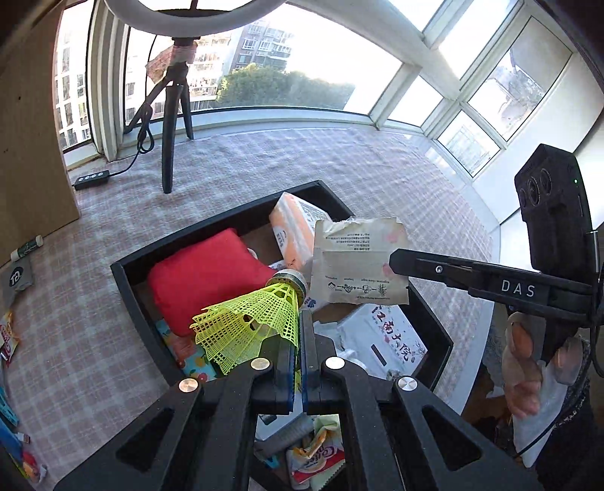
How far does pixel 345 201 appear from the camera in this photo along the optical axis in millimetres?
437

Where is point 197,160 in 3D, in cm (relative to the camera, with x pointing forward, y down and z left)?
(35.2, -16.2, 17.3)

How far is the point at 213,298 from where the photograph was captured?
7.67 inches

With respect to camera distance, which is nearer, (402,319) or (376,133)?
(402,319)

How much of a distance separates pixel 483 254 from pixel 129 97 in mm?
1074

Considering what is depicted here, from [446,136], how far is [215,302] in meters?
1.66

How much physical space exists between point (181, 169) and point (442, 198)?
31.04 inches

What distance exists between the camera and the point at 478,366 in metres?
0.37

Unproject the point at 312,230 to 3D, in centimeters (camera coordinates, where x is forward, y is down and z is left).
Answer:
(25.7, -2.7, -1.5)

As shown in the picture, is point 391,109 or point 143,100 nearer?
point 143,100

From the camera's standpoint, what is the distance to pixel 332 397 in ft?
0.22

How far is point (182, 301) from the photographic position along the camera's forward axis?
0.18 metres

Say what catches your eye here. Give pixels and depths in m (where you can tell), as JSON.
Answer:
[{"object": "yellow-green shuttlecock", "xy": [253, 325]}, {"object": "torn paper wrapper", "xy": [359, 261], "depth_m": 0.174}, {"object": "checked cloth", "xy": [264, 159], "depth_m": 0.416}, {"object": "black tray", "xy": [125, 272], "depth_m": 0.188}]

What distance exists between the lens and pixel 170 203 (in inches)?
11.45

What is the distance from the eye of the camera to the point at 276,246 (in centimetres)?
32.0

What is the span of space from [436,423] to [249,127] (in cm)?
54.9

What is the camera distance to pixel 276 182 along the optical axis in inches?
15.40

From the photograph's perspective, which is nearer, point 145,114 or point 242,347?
point 242,347
